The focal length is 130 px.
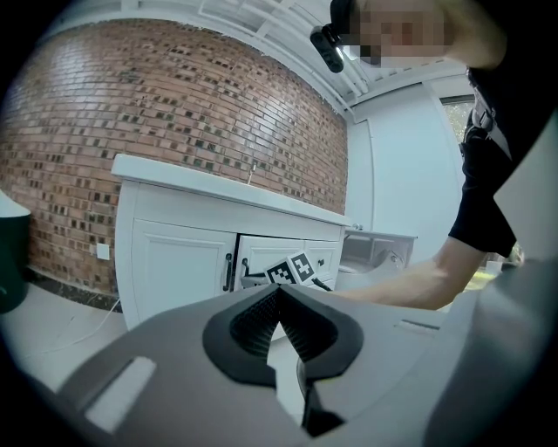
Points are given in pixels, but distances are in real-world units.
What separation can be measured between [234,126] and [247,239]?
84.8 centimetres

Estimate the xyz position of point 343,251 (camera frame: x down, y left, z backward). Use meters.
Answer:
(0.394, -0.813, -1.556)

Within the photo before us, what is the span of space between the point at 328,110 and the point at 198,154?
1780 mm

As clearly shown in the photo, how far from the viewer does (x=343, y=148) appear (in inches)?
64.29

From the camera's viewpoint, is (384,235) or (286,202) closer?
(286,202)

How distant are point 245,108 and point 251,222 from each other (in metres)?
0.966

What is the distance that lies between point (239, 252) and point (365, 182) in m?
1.738

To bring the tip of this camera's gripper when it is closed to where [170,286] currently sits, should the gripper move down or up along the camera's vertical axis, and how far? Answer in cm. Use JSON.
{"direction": "down", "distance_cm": 13.2}

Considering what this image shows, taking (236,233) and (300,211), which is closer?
(236,233)

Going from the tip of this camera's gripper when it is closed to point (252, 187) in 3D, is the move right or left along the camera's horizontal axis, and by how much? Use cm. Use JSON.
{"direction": "left", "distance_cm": 8.5}

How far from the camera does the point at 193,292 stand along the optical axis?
1.061 ft

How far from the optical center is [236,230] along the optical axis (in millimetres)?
392

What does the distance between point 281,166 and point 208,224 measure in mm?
864

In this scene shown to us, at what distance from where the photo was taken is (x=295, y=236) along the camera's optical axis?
52.5 centimetres

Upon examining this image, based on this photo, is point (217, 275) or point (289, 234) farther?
point (289, 234)

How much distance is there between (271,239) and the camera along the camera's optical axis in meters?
0.464

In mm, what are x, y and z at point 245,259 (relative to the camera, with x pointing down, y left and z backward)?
(124, 108, -404)

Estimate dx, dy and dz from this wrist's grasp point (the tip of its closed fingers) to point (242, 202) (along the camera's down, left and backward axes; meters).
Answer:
(-0.109, 0.115, -0.267)

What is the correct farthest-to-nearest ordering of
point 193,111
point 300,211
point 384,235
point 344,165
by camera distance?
point 344,165 → point 384,235 → point 193,111 → point 300,211

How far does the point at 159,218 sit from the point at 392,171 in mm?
1959

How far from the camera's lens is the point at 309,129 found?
4.002 ft

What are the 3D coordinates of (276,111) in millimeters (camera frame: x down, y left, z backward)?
(-979, 22, -973)

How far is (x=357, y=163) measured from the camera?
1.572 m

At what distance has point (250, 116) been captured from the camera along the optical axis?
0.844 metres

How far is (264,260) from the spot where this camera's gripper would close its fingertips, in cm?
35.9

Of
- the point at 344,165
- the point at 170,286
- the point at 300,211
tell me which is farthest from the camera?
the point at 344,165

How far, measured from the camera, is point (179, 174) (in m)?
0.255
